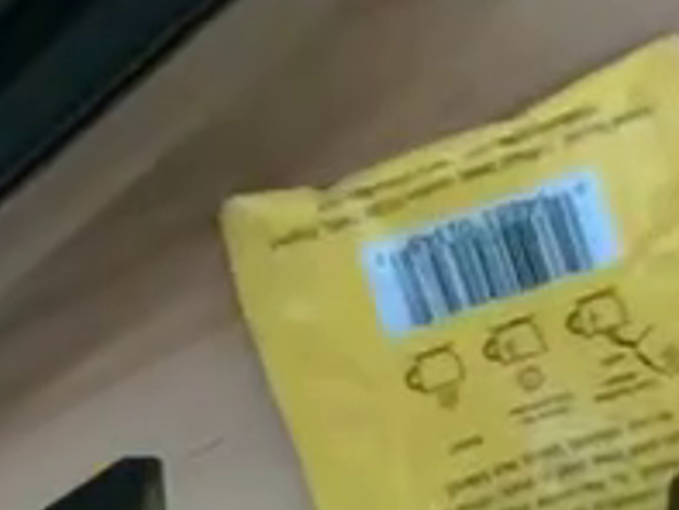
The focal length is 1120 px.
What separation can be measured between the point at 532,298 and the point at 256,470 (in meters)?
0.043

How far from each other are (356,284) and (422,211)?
0.012 metres

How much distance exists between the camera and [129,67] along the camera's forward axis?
133 millimetres

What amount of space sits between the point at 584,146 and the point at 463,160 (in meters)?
0.015

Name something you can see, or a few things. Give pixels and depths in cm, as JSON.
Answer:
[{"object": "yellow tea sachet", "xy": [546, 418], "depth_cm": 14.1}]

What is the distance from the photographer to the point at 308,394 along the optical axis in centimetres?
14.4

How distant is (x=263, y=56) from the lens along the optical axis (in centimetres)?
14.1

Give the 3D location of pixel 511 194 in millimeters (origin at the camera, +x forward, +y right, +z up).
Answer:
(139, 21, 7)

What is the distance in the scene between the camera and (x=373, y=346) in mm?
142

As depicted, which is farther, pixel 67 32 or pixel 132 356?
pixel 132 356

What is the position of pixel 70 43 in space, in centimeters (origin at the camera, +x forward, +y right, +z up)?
(12.7, -3.0, 2.4)

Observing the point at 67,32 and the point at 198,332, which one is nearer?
the point at 67,32

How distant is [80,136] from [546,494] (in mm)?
75

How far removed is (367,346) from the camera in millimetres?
142

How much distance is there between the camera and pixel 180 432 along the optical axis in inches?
5.85

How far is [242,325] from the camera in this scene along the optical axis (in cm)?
14.6

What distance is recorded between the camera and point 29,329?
0.484 feet
